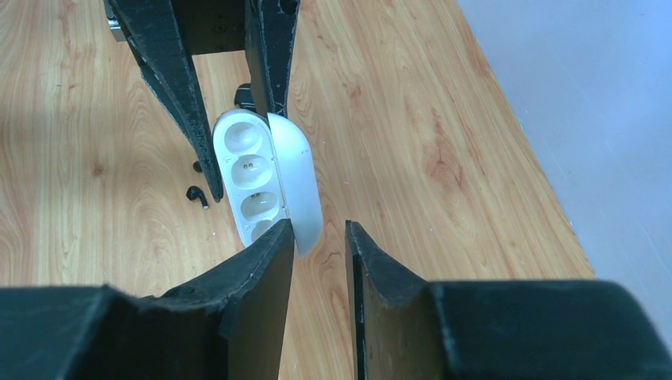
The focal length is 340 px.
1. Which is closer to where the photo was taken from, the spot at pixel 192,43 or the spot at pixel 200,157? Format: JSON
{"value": "spot at pixel 200,157"}
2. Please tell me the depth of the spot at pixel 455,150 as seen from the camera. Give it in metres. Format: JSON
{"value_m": 0.49}
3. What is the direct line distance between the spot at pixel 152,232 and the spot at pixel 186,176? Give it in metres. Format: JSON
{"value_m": 0.08}
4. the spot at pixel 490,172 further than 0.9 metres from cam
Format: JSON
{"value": false}
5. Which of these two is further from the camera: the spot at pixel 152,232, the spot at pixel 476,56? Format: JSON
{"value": "spot at pixel 476,56"}
